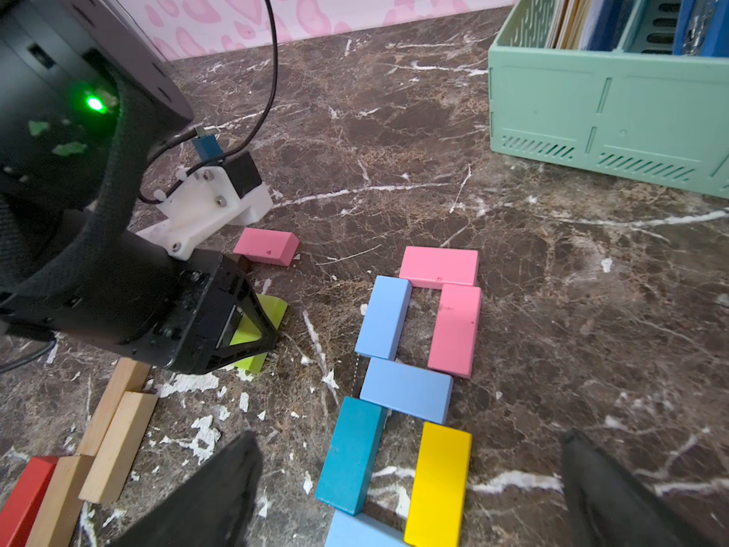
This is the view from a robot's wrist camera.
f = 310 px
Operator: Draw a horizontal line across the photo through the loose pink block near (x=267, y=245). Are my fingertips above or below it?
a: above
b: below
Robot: b
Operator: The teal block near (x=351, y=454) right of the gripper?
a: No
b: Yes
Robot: a
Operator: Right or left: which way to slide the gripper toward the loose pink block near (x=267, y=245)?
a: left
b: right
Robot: a
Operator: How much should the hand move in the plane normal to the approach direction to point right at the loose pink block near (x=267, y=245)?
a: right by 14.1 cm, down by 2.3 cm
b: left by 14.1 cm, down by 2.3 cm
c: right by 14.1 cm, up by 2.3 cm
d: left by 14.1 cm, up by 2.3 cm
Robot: b
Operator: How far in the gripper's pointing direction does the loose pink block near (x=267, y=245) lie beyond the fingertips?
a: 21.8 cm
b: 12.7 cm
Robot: a
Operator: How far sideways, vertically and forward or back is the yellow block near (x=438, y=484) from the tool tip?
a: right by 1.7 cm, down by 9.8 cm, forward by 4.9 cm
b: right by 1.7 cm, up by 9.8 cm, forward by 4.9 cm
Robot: a
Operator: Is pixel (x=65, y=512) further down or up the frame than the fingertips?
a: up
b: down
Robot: b
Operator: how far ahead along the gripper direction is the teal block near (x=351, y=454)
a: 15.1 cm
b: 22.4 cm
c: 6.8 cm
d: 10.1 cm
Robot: c
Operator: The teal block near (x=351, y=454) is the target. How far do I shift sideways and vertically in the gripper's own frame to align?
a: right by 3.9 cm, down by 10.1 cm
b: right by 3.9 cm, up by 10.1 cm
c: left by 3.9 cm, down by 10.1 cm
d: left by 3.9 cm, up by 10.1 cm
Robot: c
